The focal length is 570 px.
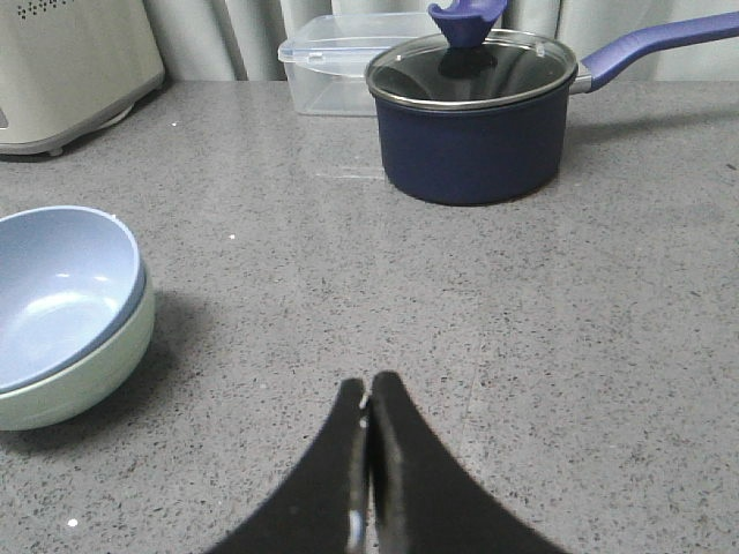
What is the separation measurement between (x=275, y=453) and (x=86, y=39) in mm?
550

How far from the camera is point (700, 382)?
0.302m

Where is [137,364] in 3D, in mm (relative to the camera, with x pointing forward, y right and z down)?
(365, -145, 64)

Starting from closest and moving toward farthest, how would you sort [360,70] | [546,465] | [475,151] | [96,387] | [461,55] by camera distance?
[546,465]
[96,387]
[475,151]
[461,55]
[360,70]

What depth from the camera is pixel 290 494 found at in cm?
7.3

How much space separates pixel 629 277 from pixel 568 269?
0.038m

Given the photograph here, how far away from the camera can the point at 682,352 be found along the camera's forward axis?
0.320 meters

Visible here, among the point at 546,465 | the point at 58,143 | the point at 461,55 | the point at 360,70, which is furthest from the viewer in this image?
the point at 58,143

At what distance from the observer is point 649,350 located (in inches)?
12.73

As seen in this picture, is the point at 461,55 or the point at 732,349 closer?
the point at 732,349

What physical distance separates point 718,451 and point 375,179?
0.333 m

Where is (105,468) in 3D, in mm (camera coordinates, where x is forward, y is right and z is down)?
(306, -139, 109)

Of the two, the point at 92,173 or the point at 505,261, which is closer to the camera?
the point at 505,261

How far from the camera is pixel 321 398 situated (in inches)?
12.79

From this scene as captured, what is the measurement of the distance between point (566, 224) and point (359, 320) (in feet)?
0.577

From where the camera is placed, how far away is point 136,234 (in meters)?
0.488

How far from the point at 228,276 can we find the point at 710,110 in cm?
46.7

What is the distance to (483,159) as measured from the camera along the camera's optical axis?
1.412 ft

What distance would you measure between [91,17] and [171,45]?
0.473ft

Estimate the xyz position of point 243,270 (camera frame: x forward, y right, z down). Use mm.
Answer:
(430, -93, 5)

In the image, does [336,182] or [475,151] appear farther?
[336,182]

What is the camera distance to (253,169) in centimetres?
55.8

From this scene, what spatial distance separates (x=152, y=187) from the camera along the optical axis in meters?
0.552
